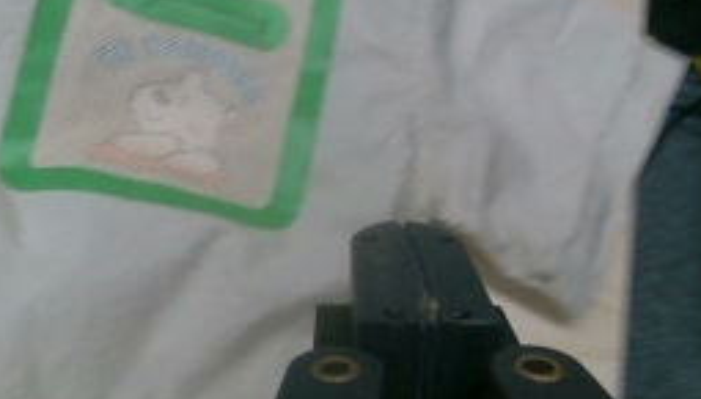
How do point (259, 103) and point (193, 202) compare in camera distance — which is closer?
point (193, 202)

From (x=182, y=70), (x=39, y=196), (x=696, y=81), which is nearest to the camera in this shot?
(x=39, y=196)

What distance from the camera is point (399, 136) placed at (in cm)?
22.0

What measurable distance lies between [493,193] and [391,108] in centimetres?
4.9

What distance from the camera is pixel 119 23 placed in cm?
21.2

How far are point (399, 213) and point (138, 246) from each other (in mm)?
86

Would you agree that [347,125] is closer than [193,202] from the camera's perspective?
No

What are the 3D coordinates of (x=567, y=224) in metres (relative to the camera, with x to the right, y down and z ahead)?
(0.081, 0.009, 0.222)

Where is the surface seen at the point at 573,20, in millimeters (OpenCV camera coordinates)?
(98, -78, 267)

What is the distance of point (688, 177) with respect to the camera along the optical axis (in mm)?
1165

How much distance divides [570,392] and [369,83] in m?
0.175

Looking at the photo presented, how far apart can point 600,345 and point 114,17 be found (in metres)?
0.205

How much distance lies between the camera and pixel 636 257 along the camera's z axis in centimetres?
106.5

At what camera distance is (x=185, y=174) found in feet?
0.639

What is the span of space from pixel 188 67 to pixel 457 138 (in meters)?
0.101

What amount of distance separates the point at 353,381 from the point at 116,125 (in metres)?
0.156

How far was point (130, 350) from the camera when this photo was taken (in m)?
0.169

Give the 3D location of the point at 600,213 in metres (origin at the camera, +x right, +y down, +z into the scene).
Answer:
(0.095, 0.005, 0.228)

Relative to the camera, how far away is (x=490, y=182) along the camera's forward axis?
0.727 ft

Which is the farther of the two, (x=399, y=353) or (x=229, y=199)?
(x=229, y=199)

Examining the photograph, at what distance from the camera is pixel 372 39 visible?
0.235 metres

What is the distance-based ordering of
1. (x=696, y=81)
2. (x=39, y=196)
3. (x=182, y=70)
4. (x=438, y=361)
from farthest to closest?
(x=696, y=81), (x=182, y=70), (x=39, y=196), (x=438, y=361)

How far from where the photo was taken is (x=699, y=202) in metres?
1.147
